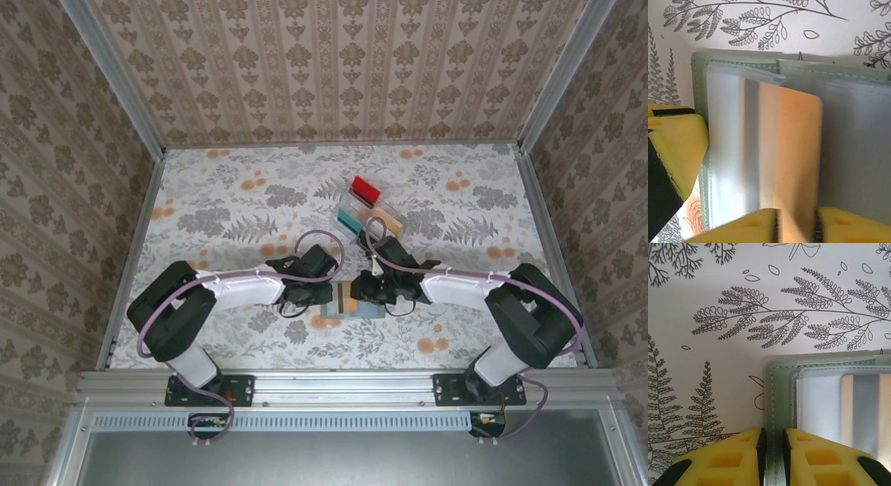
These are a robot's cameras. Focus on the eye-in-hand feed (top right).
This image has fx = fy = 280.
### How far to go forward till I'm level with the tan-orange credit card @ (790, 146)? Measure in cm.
around 1.5 cm

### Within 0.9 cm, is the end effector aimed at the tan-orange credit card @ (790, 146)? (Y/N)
N

